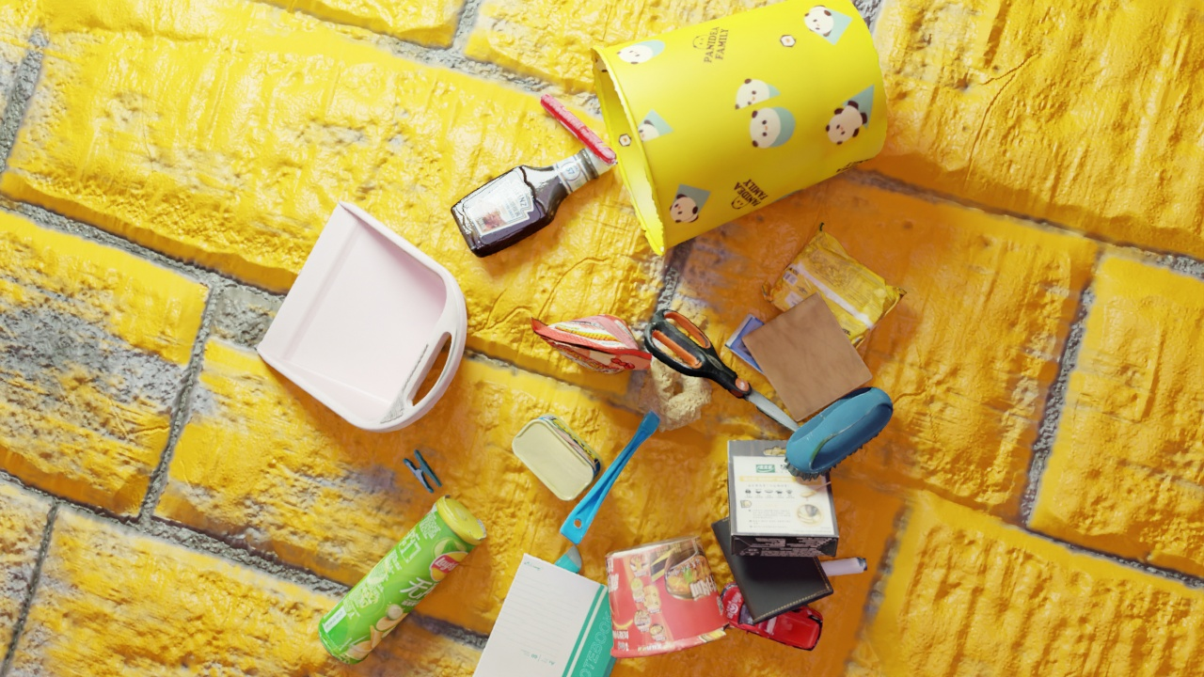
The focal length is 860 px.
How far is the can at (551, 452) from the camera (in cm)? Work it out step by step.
Opposite edges: (525, 424), (588, 487)
Real span ≈ 10.1 cm
Apparent span = √((588 − 525)² + (487 − 424)²) = 89 px
Distance = focal length × real span ÷ apparent span = 860 × 10.1 ÷ 89 = 97.6 cm
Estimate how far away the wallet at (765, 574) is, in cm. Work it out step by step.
Opposite edges: (727, 516), (771, 618)
Real span ≈ 12.5 cm
Apparent span = √((771 − 727)² + (618 − 516)²) = 111 px
Distance = focal length × real span ÷ apparent span = 860 × 12.5 ÷ 111 = 96.8 cm
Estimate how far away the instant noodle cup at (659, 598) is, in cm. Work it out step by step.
Opposite edges: (610, 609), (717, 589)
Real span ≈ 12.0 cm
Apparent span = √((717 − 610)² + (609 − 589)²) = 109 px
Distance = focal length × real span ÷ apparent span = 860 × 12.0 ÷ 109 = 94.7 cm
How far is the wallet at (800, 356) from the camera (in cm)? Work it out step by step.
Opposite edges: (779, 314), (835, 401)
Real span ≈ 11.5 cm
Apparent span = √((835 − 779)² + (401 − 314)²) = 103 px
Distance = focal length × real span ÷ apparent span = 860 × 11.5 ÷ 103 = 96.0 cm
